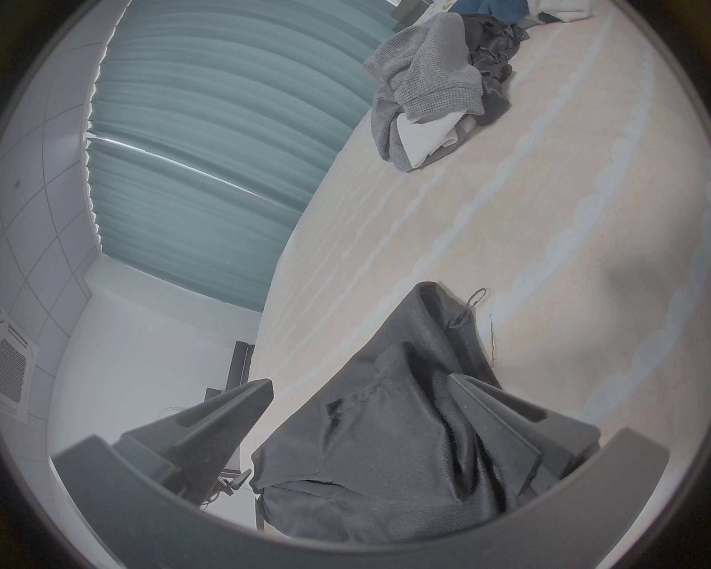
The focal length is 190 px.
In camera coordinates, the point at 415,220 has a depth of 200 millimetres.
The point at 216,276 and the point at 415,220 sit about 2388 millimetres from each other.
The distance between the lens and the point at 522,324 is 87 millimetres.
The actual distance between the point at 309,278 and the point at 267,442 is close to 413 millimetres.
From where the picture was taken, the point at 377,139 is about 276 millimetres away.
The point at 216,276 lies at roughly 1909 millimetres from the camera.
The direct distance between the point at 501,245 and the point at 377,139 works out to 281 millimetres.
